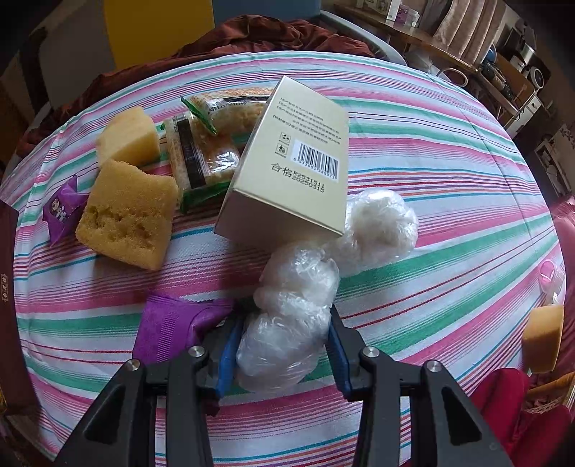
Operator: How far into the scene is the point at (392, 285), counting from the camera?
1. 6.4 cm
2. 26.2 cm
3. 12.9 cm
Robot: 3. 12.9 cm
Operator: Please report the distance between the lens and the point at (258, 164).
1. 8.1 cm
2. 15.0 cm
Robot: 1. 8.1 cm
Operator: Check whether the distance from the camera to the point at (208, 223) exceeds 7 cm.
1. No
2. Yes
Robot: 2. Yes
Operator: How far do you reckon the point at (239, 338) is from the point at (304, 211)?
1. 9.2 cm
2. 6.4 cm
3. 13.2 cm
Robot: 2. 6.4 cm
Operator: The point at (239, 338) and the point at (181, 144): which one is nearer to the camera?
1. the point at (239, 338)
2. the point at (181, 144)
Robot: 1. the point at (239, 338)
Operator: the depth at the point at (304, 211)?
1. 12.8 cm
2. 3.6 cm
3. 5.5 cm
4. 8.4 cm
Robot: 4. 8.4 cm
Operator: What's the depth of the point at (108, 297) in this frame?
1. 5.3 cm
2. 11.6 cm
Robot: 2. 11.6 cm
